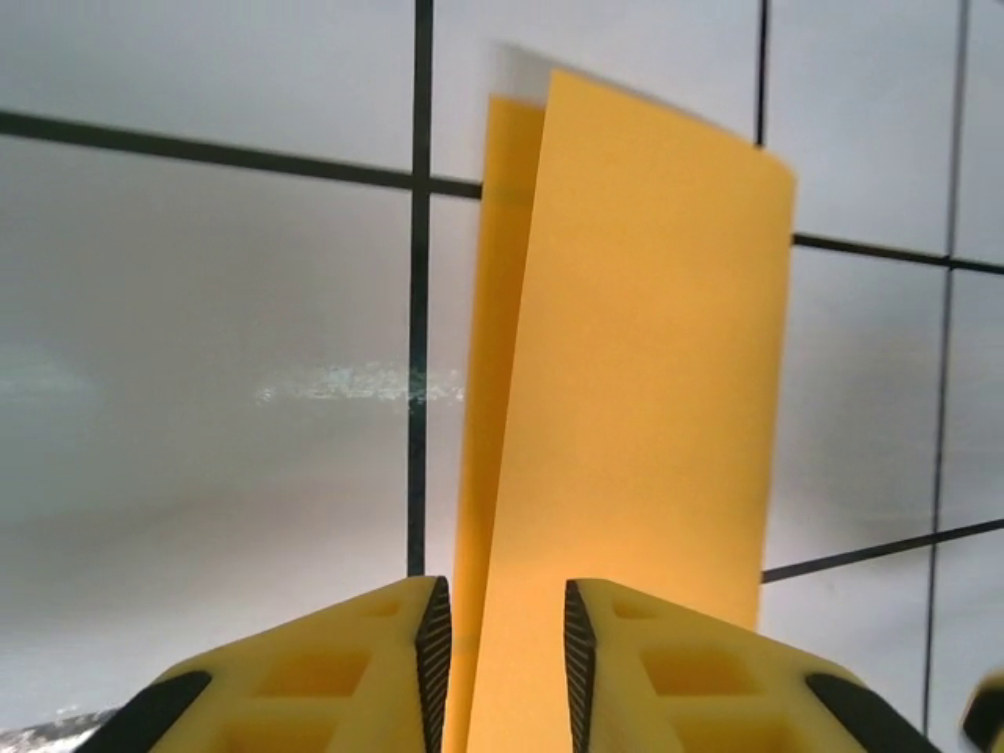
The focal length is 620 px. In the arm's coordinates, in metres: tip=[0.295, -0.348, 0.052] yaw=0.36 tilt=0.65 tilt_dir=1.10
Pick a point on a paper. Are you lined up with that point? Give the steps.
Paper: at (643, 394)
Where the gripper would land if it went straight down: (407, 535)
Error right in the image ≈ 0.063 m
Error up in the image ≈ 0.029 m
Image right, in the arm's axes = (cos(yaw), sin(yaw)) = (cos(0.36), sin(0.36)) = (0.936, 0.352)
Image up, in the arm's axes = (-sin(yaw), cos(yaw)) = (-0.352, 0.936)
Move = error right × image right + error up × image up = 0.063 × (0.936, 0.352) + 0.029 × (-0.352, 0.936) = (0.049, 0.049) m
New position = tip + move = (0.295, -0.348) + (0.049, 0.049) = (0.344, -0.299) m
Distance to move = √(0.049² + 0.049²) = 0.069 m
Lined up (within 0.02 m)? 0.069 ≥ 0.02, so no
